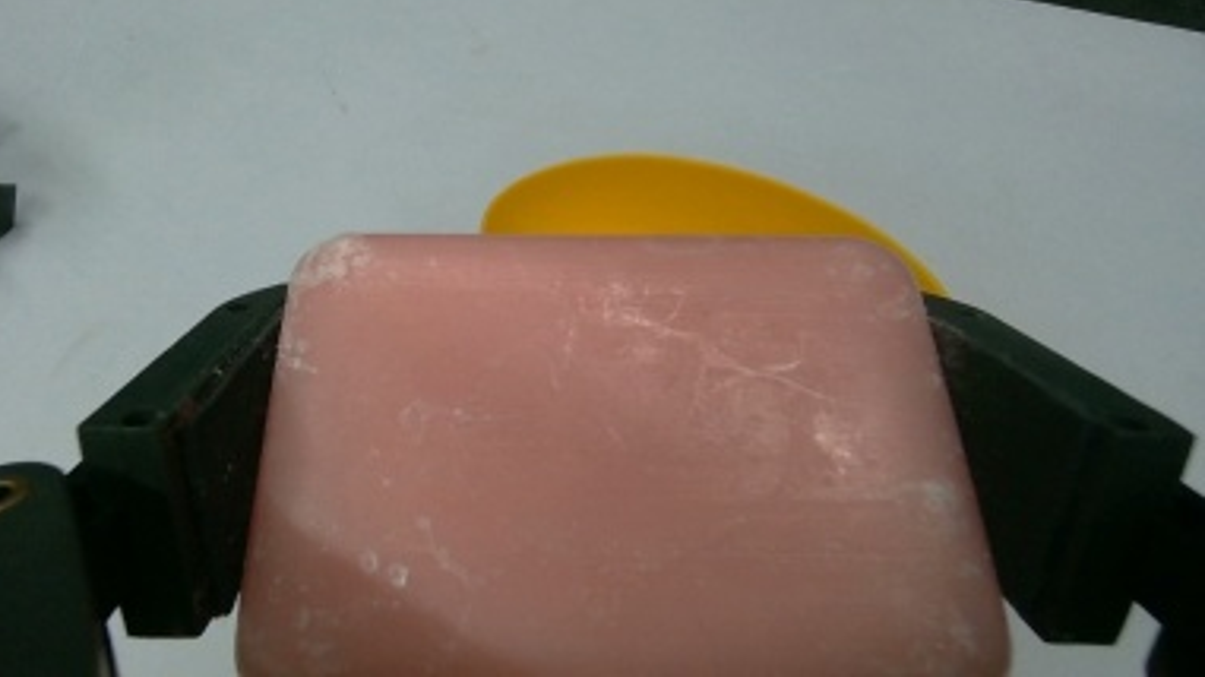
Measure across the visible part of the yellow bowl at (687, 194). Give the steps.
Actual size ≈ 10.5 cm
Edge pixels: (509, 184), (894, 237)
Apparent size = sqrt((894 - 509)^2 + (237 - 184)^2) = 389 px
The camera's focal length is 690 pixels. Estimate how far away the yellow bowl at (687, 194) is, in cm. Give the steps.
Distance = focal length * actual size / apparent size = 690 * 10.5 / 389 = 18.6 cm
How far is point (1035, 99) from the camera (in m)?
0.266
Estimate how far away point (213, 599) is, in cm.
7.0
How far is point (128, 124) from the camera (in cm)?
33.8
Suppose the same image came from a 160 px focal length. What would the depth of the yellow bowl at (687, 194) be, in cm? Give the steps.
Distance = focal length * actual size / apparent size = 160 * 10.5 / 389 = 4.3 cm
